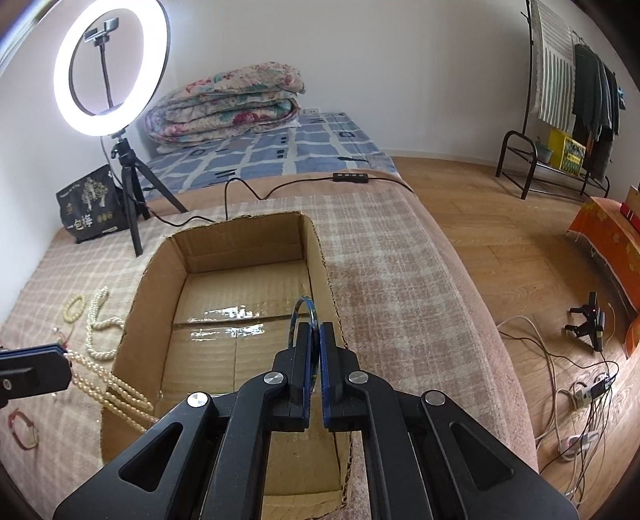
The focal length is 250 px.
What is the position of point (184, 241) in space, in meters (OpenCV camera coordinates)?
(-0.150, -0.029, 0.254)

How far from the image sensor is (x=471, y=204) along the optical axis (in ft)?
3.296

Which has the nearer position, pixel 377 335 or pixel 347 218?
pixel 377 335

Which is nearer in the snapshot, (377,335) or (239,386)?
(239,386)

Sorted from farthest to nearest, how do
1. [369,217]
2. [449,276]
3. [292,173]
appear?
[292,173] > [369,217] > [449,276]

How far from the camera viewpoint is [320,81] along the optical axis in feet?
3.715

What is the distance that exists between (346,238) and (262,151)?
0.553 meters

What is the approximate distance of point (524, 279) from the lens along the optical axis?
0.637 m

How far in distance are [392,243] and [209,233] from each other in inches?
8.65

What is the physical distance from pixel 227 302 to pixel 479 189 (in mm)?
1430

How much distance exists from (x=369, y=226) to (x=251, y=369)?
23.9cm

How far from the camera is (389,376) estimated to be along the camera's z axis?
182 millimetres

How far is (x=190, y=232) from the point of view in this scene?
0.250 meters

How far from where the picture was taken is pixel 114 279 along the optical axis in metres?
0.293

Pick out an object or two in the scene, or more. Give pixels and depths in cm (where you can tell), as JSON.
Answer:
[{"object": "pearl strand", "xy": [125, 405]}, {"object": "ring light", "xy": [109, 67]}, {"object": "folded quilt", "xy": [227, 104], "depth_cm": 82.6}]

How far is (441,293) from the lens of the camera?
22.9 centimetres

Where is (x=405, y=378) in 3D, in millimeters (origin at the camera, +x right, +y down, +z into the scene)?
(74, 92, 177)

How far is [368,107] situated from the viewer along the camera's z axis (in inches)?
49.09
